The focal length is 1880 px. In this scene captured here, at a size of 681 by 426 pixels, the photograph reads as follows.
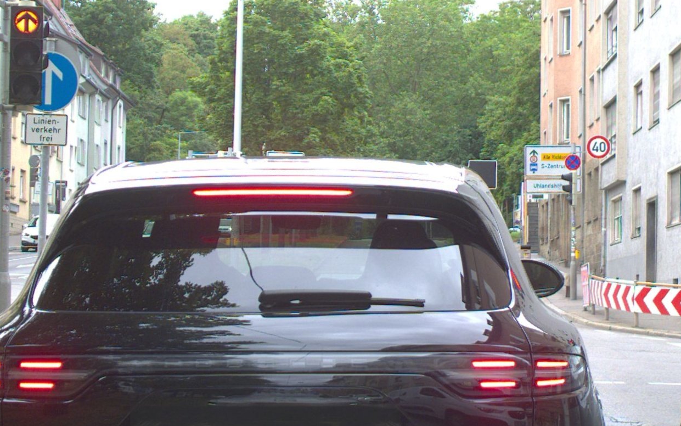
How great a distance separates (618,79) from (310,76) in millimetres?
11716

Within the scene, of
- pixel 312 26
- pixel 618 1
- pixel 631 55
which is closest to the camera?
pixel 631 55

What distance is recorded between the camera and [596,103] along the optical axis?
205 ft

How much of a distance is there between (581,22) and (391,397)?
60953 mm

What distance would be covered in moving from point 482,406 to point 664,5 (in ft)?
140

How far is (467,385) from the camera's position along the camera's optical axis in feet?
16.5

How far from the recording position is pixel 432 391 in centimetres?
489

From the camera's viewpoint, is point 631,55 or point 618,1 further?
point 618,1

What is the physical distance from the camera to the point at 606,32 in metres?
59.8

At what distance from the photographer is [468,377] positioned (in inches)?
195

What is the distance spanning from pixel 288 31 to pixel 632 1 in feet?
42.7

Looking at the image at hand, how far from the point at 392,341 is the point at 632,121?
150ft

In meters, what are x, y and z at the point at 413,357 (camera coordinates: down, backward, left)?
(0.37, -4.92, -0.19)

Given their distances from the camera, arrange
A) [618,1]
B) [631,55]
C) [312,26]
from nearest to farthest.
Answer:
[631,55]
[618,1]
[312,26]

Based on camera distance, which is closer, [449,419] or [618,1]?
[449,419]

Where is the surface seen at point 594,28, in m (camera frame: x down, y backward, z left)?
(-6.20, -63.44, -8.56)

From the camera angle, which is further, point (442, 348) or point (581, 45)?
point (581, 45)

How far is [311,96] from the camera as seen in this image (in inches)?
2422

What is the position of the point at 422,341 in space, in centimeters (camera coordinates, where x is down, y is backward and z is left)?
(34, -499, -22)

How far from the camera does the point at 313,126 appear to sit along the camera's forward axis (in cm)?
6322

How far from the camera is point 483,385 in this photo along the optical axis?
4951mm

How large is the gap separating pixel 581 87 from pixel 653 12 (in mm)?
15605

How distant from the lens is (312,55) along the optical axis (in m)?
61.0
